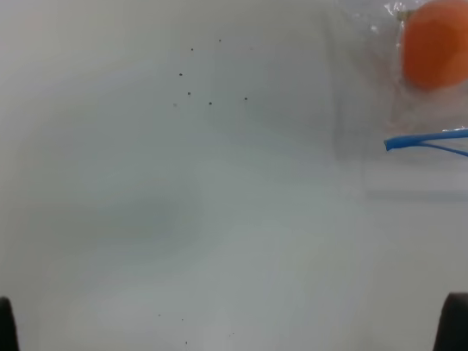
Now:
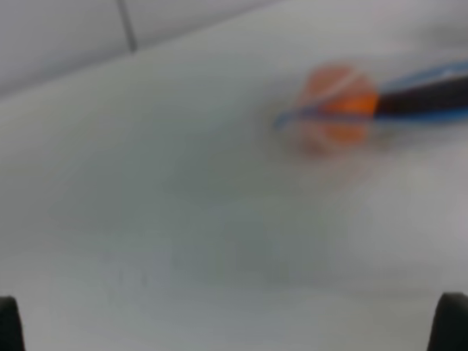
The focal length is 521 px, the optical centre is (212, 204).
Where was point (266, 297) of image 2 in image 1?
[327, 163]
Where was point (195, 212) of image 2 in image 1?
[281, 72]
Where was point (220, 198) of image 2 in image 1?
[310, 68]
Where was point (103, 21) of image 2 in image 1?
out of view
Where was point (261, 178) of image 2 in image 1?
[358, 64]
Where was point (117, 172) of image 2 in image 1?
[217, 16]
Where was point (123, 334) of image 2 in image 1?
[176, 149]
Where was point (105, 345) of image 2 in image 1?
[155, 152]
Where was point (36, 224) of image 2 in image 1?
[125, 35]
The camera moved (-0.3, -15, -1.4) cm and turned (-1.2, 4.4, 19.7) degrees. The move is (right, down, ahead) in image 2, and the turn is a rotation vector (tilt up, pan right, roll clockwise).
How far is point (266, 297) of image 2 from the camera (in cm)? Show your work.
Same point in image 1: (327, 163)
Lens distortion: small
Without the rotation = (327, 163) rotated by (1.2, -4.4, -19.7) degrees = (265, 124)
Shift in y = 124 − 297 = -173 px
Pixels from centre = 124 − 204 = -80 px
Depth = (focal length × move down − pixels from centre × move ahead) / shift = (521 × (-15) − (-80) × (-1.4)) / (-173) = (-7815 − 112) / (-173) = -7927 / (-173) = 45.8 cm
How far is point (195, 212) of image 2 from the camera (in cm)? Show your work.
Same point in image 1: (281, 72)
Lens distortion: small
Without the rotation = (281, 72) rotated by (1.2, -4.4, -19.7) degrees = (191, 52)
Shift in y = 52 − 212 = -160 px
Pixels from centre = 52 − 204 = -152 px
Depth = (focal length × move down − pixels from centre × move ahead) / shift = (521 × (-15) − (-152) × (-1.4)) / (-160) = (-7815 − 212.8) / (-160) = -8027.8 / (-160) = 50.2 cm
